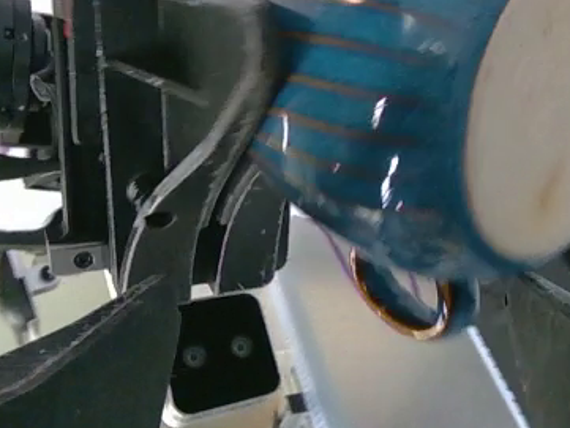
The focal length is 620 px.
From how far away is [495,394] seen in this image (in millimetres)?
511

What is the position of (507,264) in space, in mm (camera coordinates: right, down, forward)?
(45, 10, 122)

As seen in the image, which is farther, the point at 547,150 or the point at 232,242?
the point at 232,242

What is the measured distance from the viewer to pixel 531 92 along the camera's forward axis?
107 mm

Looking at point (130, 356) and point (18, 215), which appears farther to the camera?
point (18, 215)

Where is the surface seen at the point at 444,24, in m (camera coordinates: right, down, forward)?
(0.026, -0.031, 0.099)

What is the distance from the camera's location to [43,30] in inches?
9.40

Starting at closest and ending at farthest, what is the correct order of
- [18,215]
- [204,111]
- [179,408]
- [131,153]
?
[204,111], [131,153], [179,408], [18,215]

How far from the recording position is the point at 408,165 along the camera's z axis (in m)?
0.108

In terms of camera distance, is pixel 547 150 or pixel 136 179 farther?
pixel 136 179

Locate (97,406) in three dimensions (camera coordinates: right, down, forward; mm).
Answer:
(-30, 31, 104)

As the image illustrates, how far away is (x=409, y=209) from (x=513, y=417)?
446mm

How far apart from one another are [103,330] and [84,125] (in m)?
0.096

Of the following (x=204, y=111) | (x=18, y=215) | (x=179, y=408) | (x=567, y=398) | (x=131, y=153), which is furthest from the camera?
(x=18, y=215)

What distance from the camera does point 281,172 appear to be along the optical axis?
0.133 meters

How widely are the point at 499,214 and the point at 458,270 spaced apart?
0.016 metres

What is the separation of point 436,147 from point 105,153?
0.359 ft

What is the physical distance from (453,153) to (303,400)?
0.840 meters

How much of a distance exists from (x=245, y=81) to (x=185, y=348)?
0.430ft

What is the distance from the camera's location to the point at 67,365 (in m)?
0.094

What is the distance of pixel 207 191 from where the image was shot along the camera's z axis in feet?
0.544

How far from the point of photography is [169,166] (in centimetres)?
18.4

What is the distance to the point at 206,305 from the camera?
23.9 cm
